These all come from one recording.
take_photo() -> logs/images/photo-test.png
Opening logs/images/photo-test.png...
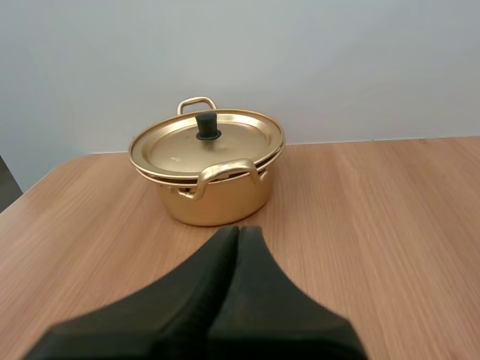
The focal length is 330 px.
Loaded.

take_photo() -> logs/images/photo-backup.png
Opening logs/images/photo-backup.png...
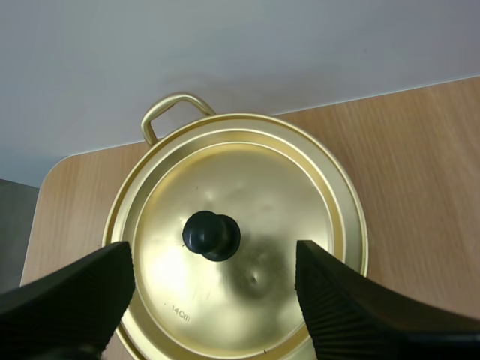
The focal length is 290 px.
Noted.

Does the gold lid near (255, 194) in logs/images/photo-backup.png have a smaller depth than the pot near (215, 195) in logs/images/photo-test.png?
yep
